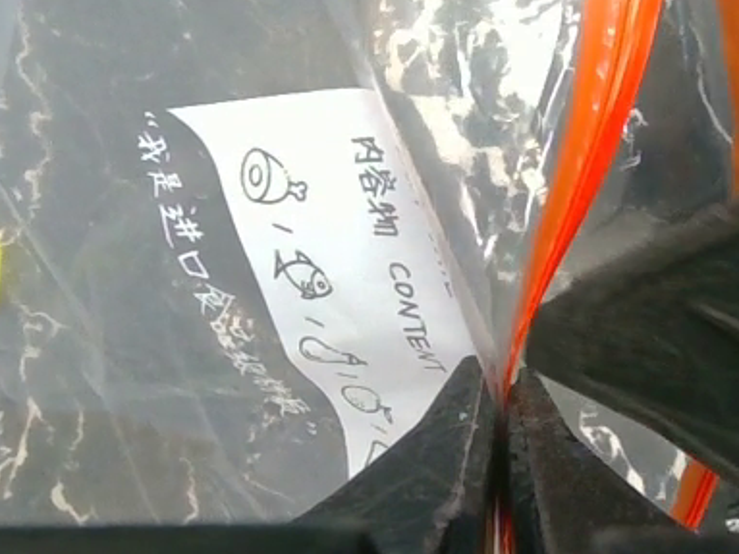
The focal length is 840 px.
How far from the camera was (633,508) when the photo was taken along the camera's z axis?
3.28 inches

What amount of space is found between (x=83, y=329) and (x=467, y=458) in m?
0.217

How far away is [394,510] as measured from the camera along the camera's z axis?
86mm

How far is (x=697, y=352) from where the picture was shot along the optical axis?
0.413ft

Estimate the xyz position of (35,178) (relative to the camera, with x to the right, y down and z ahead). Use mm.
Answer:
(-104, -31, 286)

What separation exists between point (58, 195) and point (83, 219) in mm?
10

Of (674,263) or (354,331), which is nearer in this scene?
(674,263)

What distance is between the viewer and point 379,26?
274mm

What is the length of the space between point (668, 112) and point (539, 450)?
0.676 feet

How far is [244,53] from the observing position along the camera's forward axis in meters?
0.277

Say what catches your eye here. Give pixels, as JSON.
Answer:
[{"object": "clear zip-top bag", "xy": [95, 195]}]

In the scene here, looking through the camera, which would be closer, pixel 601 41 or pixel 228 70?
pixel 601 41

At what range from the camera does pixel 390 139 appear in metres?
0.279

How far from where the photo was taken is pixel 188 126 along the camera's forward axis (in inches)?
11.08

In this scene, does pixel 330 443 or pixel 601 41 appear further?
pixel 330 443

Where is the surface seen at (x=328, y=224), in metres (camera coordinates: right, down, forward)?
(-0.012, -0.017, 0.284)

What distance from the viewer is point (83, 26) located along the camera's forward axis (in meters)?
0.278

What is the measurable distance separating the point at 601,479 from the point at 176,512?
0.777 feet
